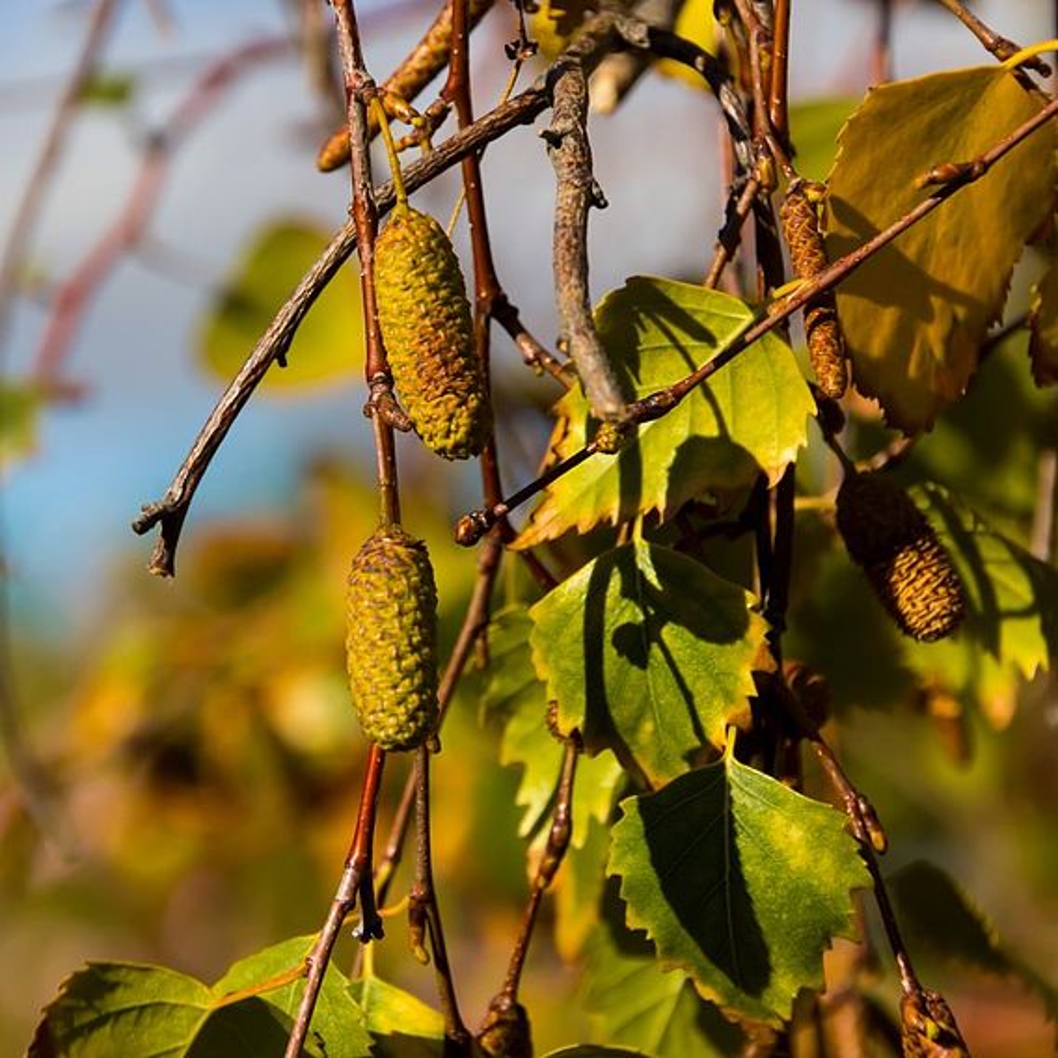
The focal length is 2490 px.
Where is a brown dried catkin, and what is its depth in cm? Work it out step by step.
Pixel: (824, 302)
Edge pixels: (794, 181), (837, 399)
Apparent size = √((837 - 794)² + (399 - 181)²) = 222 px
Physical size ≈ 2.5 cm
Depth = focal length × physical size / apparent size = 2490 × 2.5 / 222 = 28.0 cm
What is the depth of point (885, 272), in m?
0.30
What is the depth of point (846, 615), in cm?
38.4
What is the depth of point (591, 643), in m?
0.30
